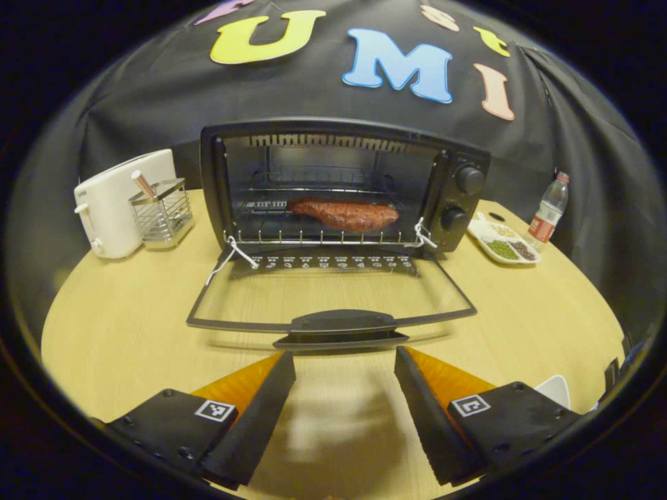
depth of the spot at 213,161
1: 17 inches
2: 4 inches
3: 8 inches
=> 3: 8 inches
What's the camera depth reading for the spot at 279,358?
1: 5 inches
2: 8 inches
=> 1: 5 inches
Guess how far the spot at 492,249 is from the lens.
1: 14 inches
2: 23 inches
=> 1: 14 inches
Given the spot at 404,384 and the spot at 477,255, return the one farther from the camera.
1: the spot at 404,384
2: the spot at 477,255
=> 2: the spot at 477,255
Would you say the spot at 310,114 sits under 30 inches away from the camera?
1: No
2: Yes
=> 2: Yes
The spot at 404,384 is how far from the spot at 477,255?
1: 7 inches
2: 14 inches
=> 2: 14 inches
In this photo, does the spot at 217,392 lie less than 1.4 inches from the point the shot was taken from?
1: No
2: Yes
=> 1: No
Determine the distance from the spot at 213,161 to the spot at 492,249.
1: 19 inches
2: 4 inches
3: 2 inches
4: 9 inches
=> 1: 19 inches
